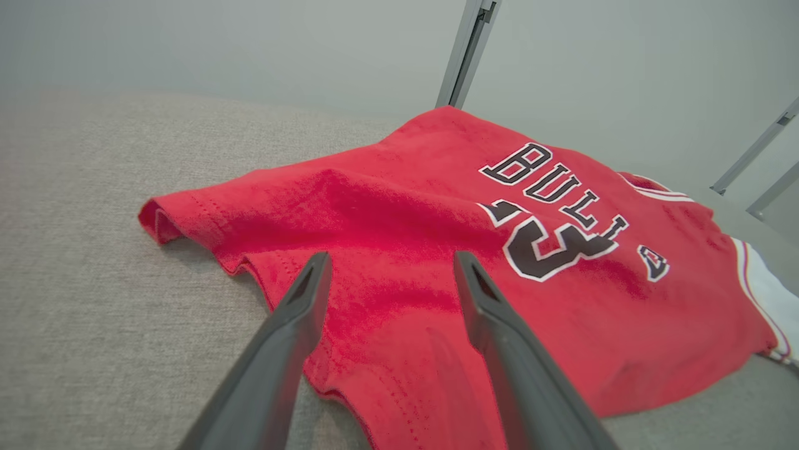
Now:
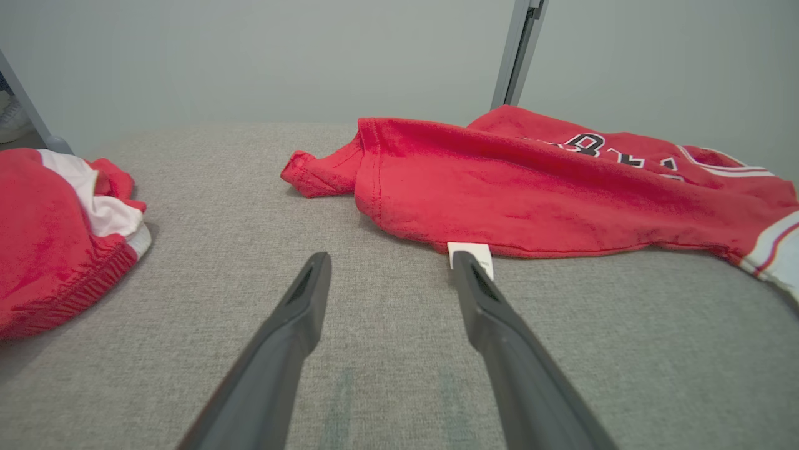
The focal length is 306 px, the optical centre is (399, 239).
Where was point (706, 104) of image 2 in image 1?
[631, 129]
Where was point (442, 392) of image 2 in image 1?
out of view
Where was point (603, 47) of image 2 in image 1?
[547, 61]
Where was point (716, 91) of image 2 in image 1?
[641, 118]
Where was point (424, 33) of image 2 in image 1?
[370, 16]
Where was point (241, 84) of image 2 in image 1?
[147, 43]
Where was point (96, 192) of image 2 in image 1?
out of view
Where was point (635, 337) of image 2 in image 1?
hidden
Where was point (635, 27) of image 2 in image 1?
[577, 47]
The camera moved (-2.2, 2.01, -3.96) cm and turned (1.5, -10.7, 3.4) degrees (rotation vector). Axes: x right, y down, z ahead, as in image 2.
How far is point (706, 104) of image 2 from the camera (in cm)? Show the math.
Match in image 1: (631, 129)
Lens distortion: too large to triangulate
Depth ~ 71.5 cm
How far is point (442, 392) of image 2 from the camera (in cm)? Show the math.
Match in image 1: out of view, so can't triangulate
Depth ~ 14.2 cm
